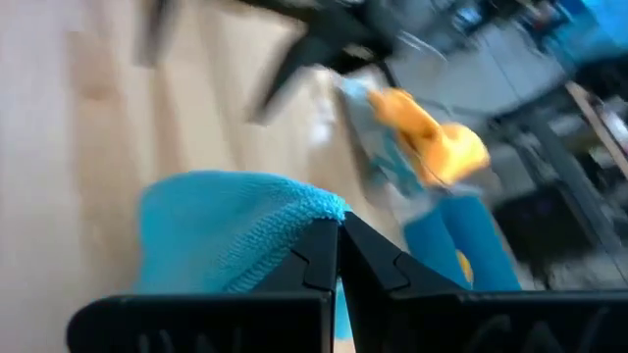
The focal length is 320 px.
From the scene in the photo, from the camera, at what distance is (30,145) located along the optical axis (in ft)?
0.773

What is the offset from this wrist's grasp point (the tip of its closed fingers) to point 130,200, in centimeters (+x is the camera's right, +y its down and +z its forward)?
(-16.0, 0.3, 15.1)

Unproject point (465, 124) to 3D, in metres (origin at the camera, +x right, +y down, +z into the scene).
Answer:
(1.414, -0.465, 2.941)

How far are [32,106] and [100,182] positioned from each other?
0.078 meters

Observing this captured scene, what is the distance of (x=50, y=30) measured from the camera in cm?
28.0

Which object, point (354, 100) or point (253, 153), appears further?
point (354, 100)

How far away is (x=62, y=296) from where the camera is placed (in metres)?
0.210

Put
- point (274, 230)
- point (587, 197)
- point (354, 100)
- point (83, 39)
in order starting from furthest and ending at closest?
point (587, 197)
point (354, 100)
point (83, 39)
point (274, 230)

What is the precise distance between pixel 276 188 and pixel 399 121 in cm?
32.4

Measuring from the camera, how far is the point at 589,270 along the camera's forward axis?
2.669m

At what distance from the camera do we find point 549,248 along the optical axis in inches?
88.72

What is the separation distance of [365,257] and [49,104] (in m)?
0.298

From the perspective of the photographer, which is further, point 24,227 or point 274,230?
point 24,227

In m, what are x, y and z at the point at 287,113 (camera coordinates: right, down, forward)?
(-0.032, -0.079, 0.413)

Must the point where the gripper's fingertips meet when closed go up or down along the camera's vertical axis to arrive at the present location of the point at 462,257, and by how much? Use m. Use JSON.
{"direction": "down", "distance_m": 0.100}

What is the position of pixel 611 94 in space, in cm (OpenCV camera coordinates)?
(217.3, -57.8, 229.6)

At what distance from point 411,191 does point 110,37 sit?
1.215 ft

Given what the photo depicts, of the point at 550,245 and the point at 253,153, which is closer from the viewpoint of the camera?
the point at 253,153

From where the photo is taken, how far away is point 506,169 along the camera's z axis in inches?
115.98

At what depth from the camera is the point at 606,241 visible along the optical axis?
2.138 m

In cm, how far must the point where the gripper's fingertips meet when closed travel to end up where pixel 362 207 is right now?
31.6

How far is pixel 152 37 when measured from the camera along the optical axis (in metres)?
0.143

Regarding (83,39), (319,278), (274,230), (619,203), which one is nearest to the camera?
(319,278)

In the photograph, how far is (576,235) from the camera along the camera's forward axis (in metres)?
2.133

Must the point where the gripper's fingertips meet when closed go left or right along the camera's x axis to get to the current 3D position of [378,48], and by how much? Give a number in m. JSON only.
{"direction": "right", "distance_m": 0.031}

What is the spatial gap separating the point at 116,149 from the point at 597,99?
3151 mm

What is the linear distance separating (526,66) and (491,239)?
213.85 inches
